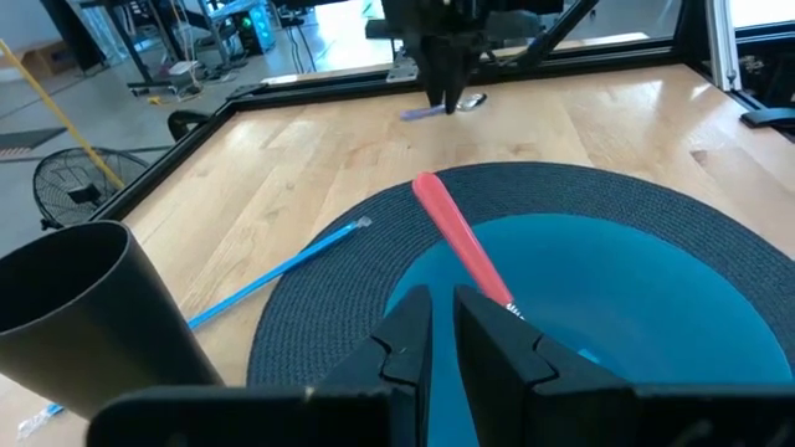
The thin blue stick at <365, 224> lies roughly two hundred seventy-six millimetres from the fingertips.
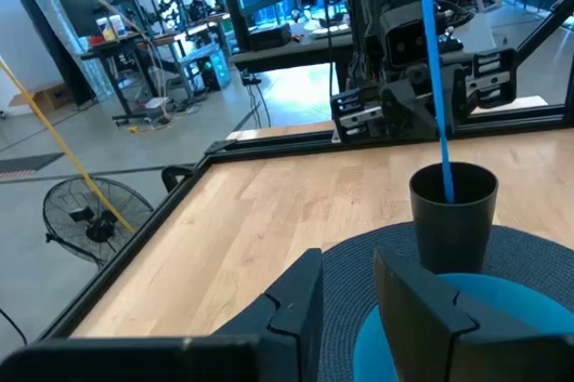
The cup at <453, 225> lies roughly two hundred twenty millimetres from the fingertips.
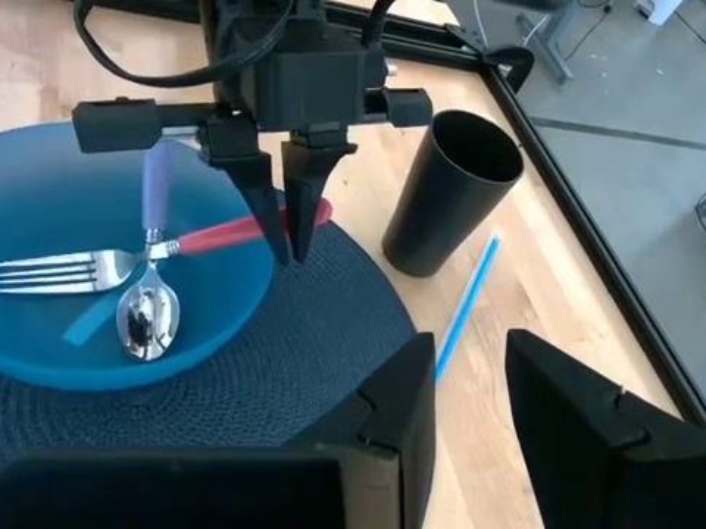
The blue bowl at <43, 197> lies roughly three hundred one millimetres from the fingertips.
